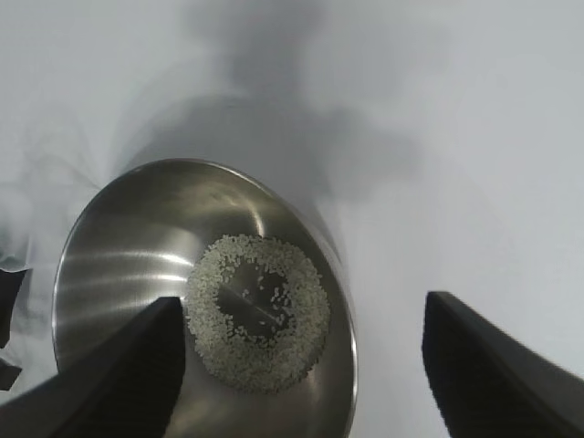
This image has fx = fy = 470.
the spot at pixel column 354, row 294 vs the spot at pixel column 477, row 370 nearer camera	spot at pixel column 477, row 370
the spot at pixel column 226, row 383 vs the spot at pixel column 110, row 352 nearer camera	spot at pixel column 110, row 352
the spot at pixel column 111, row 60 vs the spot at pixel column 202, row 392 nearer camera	spot at pixel column 202, row 392
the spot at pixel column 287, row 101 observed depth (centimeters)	34.1
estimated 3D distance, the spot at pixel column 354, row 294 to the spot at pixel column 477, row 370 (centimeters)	22.9
